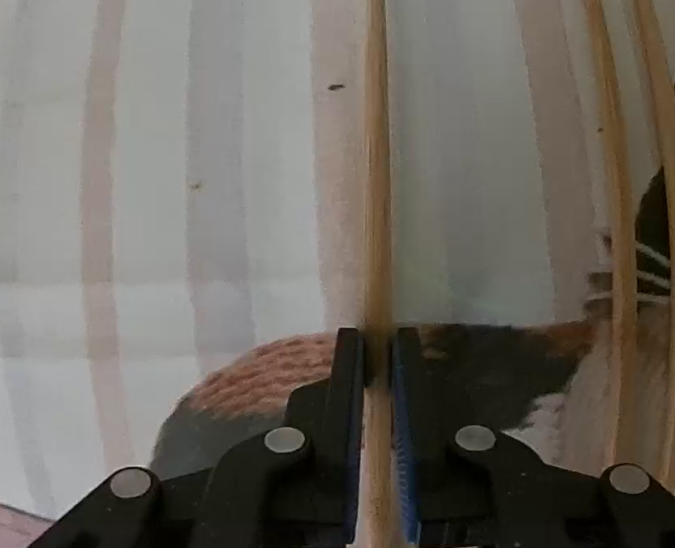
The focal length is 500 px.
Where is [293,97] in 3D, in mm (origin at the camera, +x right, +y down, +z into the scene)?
(-13, -50, 135)

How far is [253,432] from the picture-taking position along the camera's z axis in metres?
0.139

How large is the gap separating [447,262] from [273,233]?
4.8cm

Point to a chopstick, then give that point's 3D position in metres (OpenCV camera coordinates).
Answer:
(376, 165), at (0.010, -0.029, 0.132)

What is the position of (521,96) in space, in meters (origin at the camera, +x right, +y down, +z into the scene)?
(0.052, -0.050, 0.129)

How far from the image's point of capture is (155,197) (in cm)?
14.1

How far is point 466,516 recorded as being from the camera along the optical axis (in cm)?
6.7

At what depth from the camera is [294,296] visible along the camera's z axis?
0.137 metres

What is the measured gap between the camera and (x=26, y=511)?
15.0 centimetres

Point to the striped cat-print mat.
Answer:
(143, 84)

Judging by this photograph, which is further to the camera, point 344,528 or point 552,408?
point 552,408

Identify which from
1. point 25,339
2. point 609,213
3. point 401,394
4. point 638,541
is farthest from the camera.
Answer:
point 25,339

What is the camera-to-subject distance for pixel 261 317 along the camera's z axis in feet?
0.453

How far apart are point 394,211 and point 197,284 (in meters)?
0.060

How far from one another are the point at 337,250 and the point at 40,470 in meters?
0.136

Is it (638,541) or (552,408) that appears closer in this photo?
(638,541)

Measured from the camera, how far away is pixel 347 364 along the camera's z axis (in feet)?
0.349

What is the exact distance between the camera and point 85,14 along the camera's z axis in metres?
0.143
